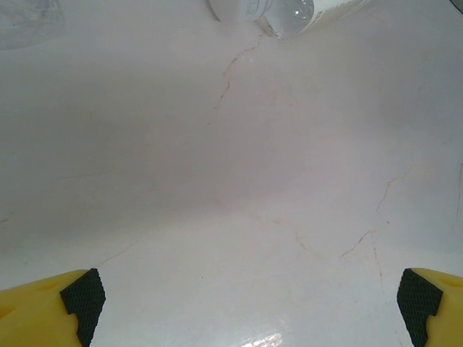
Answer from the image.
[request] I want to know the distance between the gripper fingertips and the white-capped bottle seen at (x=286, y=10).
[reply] It measures 172 mm.
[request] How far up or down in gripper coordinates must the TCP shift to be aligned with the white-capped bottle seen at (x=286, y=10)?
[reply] The gripper should go 81 mm up.
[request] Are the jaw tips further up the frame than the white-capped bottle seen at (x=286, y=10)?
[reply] No.
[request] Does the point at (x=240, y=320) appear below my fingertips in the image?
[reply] Yes.
